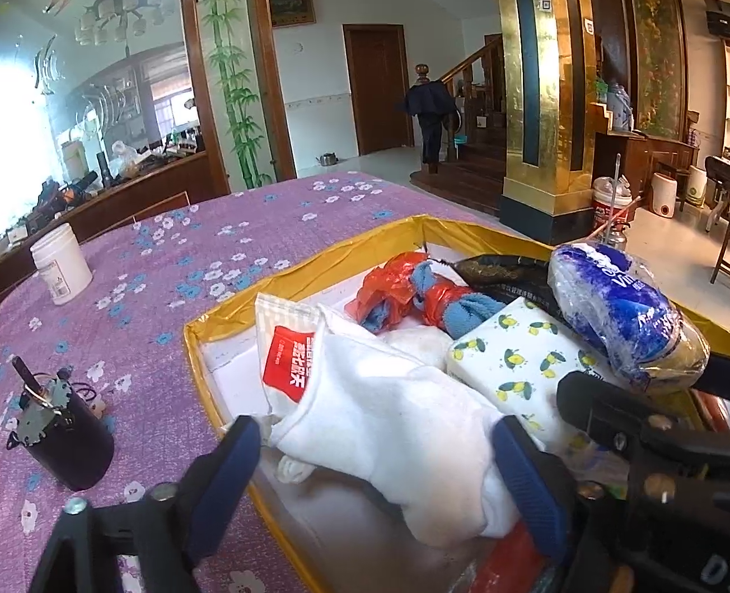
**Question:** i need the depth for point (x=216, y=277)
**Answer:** 35.9cm.

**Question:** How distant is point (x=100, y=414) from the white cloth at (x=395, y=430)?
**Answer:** 23.8cm.

